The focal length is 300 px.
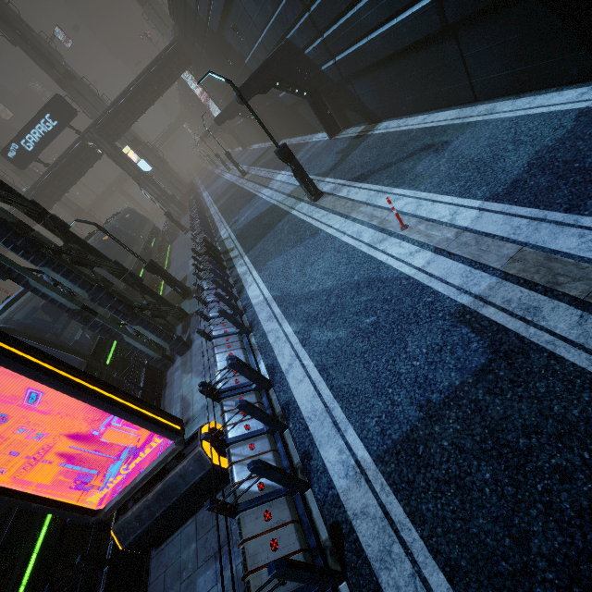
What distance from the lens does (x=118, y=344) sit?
12234 mm

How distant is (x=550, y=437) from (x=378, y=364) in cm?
248

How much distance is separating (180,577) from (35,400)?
8.45 metres

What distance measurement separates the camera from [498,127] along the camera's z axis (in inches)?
301

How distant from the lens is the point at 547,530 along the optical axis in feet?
9.65

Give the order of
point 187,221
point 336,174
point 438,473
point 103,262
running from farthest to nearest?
point 187,221 → point 336,174 → point 103,262 → point 438,473

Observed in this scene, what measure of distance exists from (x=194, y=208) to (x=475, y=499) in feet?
103

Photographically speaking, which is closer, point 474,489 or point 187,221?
point 474,489

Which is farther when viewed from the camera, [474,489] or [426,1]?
[426,1]

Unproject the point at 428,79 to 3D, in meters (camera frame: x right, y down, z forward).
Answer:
(4.41, -7.21, 9.84)

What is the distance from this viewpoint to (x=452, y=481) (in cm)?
365

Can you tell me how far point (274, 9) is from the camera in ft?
45.0

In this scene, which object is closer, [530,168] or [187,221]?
[530,168]

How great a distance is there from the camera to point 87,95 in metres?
36.4

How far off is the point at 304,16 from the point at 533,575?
1705 centimetres

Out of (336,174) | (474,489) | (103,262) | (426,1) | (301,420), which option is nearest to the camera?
(474,489)

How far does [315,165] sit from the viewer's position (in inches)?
615

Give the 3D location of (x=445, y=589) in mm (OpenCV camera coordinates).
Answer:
(1576, 3099, 3123)

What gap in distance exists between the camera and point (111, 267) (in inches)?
440

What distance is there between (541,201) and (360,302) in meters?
3.80

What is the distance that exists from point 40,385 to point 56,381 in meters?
7.84

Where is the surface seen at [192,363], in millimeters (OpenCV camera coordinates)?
(-3514, 2317, 10086)

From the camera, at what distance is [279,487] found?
470cm
